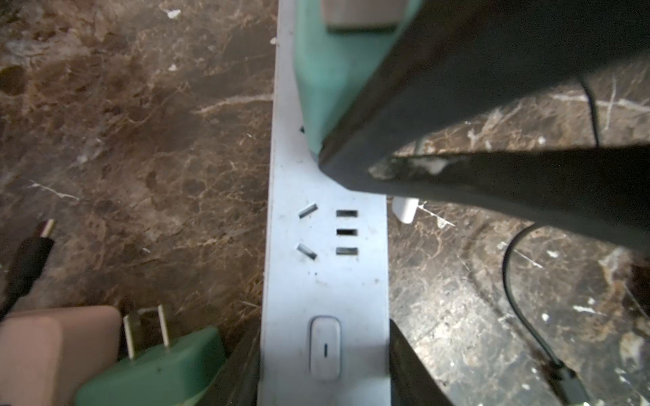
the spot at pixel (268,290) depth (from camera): 7.8 centimetres
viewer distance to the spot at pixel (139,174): 11.1 centimetres
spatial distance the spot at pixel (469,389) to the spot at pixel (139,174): 18.2 centimetres
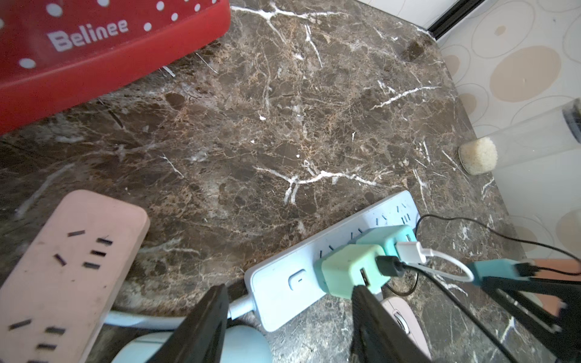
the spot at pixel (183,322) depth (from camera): 7.1 centimetres
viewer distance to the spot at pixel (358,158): 28.3 centimetres
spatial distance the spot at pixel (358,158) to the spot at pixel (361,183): 3.4 centimetres
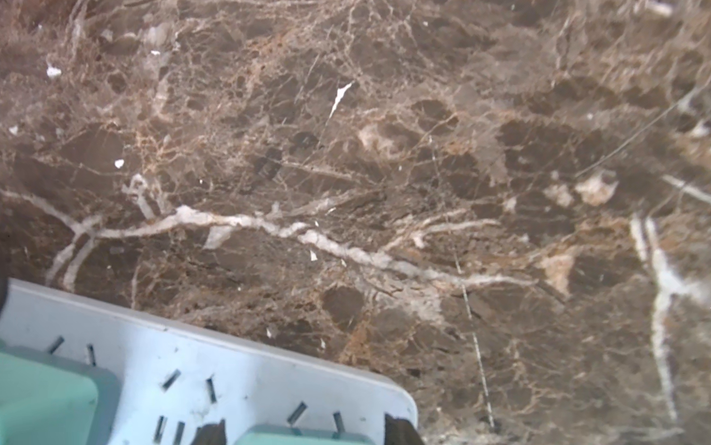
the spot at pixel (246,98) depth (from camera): 15.9 centimetres
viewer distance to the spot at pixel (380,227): 15.2 centimetres
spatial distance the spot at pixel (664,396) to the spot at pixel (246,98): 19.7 centimetres
